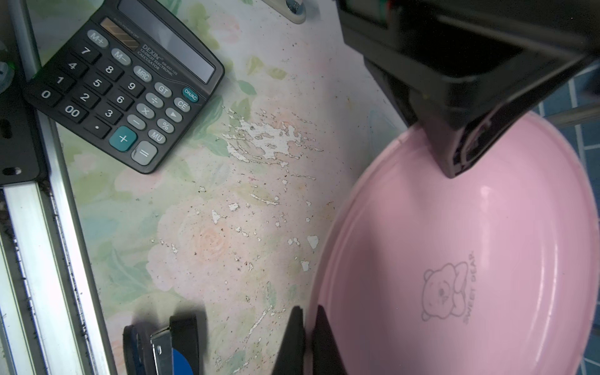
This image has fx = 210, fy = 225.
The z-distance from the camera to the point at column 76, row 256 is 8.1 inches.
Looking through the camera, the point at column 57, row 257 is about 7.9 inches away.
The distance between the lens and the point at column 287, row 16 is 12.7 inches.
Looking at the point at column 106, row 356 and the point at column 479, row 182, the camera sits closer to the point at column 479, row 182.
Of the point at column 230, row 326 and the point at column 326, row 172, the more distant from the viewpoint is the point at column 326, row 172.
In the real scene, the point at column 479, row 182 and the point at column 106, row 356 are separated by 13.8 inches, point to point.
